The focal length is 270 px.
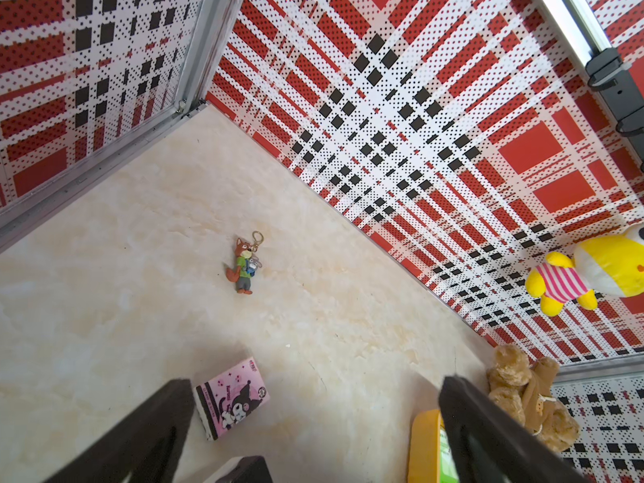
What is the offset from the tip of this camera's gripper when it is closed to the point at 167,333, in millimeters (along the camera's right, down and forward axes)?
(-180, 52, 221)

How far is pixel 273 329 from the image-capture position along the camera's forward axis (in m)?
0.404

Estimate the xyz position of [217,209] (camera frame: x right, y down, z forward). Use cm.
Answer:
(-17.0, -4.9, 43.4)

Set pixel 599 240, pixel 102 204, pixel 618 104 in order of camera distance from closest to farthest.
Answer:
pixel 102 204, pixel 618 104, pixel 599 240

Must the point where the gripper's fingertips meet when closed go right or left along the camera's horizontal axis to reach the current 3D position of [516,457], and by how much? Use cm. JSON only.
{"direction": "right", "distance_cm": 4.8}

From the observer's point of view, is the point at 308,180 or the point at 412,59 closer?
the point at 412,59

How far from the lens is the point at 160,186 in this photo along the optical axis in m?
0.390

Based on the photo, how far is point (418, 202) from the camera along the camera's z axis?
24.30 inches

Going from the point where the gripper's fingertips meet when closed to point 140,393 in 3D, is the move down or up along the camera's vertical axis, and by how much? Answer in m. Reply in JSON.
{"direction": "down", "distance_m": 0.098}

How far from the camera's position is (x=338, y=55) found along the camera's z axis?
456 millimetres

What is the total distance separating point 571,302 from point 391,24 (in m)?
0.740

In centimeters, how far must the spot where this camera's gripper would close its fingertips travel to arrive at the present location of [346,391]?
38.6

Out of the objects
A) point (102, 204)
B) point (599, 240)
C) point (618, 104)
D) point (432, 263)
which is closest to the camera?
point (102, 204)

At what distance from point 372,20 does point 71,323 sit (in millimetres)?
534

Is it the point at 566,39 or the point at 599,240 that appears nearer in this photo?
the point at 566,39

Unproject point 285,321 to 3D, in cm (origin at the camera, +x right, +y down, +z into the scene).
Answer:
(-5.7, 11.7, 42.2)

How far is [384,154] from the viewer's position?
1.839ft

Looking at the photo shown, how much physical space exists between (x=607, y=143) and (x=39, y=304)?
31.06 inches

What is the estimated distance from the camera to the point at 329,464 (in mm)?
371

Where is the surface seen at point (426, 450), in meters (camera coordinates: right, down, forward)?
(0.164, 0.306, 0.433)

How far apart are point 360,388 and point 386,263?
0.967 ft

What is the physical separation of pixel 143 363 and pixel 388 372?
40.3 cm

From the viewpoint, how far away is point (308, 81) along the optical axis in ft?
1.629

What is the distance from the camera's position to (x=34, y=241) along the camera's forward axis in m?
0.276

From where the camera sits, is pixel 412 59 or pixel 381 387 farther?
pixel 381 387

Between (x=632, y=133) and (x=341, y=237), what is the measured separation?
0.460 m

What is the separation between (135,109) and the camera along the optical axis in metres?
0.427
